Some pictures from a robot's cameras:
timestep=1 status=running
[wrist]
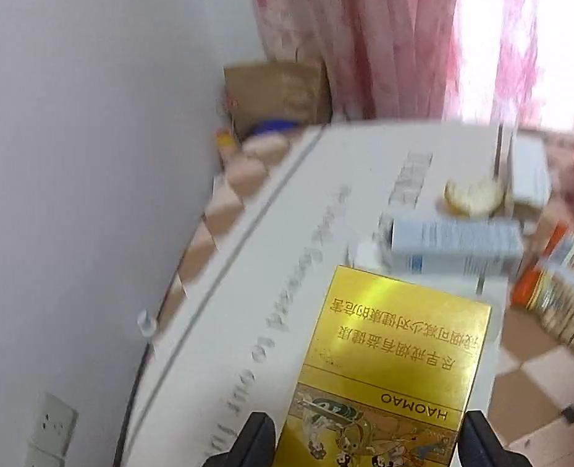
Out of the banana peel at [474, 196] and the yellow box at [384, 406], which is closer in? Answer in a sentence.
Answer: When the banana peel at [474, 196] and the yellow box at [384, 406] are compared by distance to the camera, the closer is the yellow box.
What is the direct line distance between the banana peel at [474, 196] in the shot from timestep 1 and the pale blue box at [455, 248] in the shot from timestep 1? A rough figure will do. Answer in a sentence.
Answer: From the banana peel at [474, 196] in the shot from timestep 1 to the pale blue box at [455, 248] in the shot from timestep 1 it is 10 centimetres.
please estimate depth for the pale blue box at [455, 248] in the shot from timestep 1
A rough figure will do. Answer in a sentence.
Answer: The depth at the pale blue box at [455, 248] in the shot from timestep 1 is 28 centimetres.
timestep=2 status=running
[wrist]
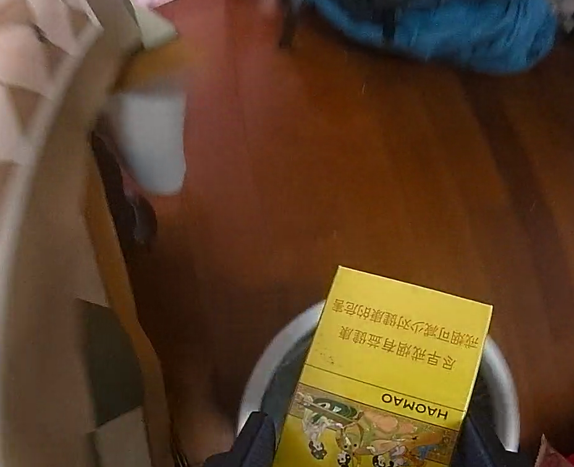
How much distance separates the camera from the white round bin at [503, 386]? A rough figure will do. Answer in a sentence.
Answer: Looking through the camera, the white round bin at [503, 386] is about 27 centimetres away.
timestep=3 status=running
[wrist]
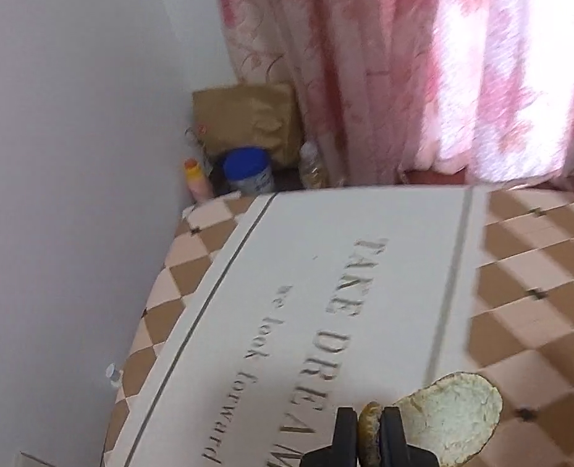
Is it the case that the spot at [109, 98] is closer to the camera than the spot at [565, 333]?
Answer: Nope.
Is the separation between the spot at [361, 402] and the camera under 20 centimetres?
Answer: Nope.
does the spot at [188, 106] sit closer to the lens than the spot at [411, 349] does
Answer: Nope.
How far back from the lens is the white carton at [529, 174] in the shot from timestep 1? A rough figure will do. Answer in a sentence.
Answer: The white carton at [529, 174] in the shot from timestep 1 lies at roughly 30 centimetres from the camera.
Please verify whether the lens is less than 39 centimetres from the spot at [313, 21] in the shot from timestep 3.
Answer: Nope.
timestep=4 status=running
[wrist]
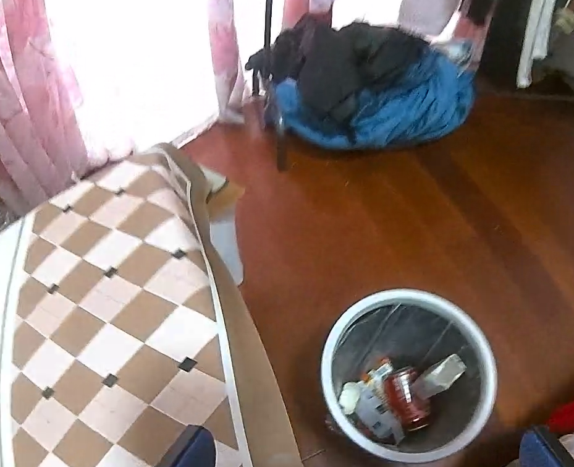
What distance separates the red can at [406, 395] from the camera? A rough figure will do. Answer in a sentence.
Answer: The camera sees the red can at [406, 395] at a depth of 58 centimetres.
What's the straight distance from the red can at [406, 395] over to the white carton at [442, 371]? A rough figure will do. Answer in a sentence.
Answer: The Euclidean distance from the red can at [406, 395] to the white carton at [442, 371] measures 10 centimetres.
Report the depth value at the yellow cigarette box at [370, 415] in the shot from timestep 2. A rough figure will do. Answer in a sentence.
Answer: Measured from the camera, the yellow cigarette box at [370, 415] in the shot from timestep 2 is 10 centimetres away.
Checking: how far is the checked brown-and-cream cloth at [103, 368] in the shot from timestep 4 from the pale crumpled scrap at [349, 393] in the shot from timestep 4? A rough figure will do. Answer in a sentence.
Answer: A string stretched from the checked brown-and-cream cloth at [103, 368] in the shot from timestep 4 to the pale crumpled scrap at [349, 393] in the shot from timestep 4 would measure 43 centimetres.
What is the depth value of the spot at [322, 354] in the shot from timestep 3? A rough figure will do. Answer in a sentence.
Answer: The spot at [322, 354] in the shot from timestep 3 appears at a camera distance of 30 centimetres.
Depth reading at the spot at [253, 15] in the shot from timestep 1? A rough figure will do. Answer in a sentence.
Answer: Relative to the camera, the spot at [253, 15] in the shot from timestep 1 sits at a depth of 101 centimetres.
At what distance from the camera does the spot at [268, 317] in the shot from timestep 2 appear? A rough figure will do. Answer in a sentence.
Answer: The camera is separated from the spot at [268, 317] in the shot from timestep 2 by 54 centimetres.
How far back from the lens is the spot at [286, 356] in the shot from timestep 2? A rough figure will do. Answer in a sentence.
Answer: The spot at [286, 356] in the shot from timestep 2 appears at a camera distance of 26 centimetres.
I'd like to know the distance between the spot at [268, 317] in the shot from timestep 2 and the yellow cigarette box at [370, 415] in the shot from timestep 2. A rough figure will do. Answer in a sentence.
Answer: Measured point to point, the spot at [268, 317] in the shot from timestep 2 and the yellow cigarette box at [370, 415] in the shot from timestep 2 are 44 centimetres apart.
